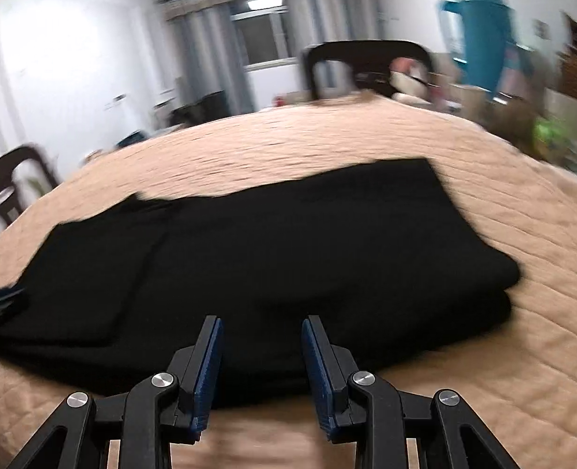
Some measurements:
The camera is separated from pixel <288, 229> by 18cm.
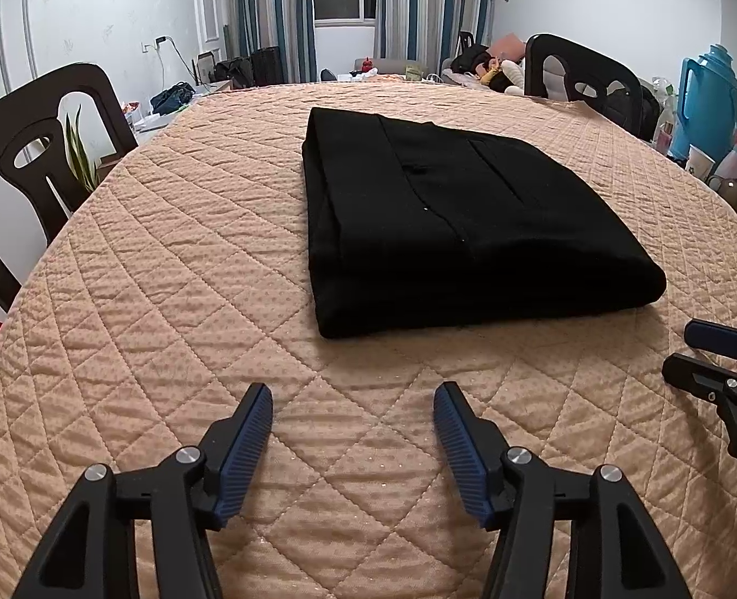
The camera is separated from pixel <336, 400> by 12cm.
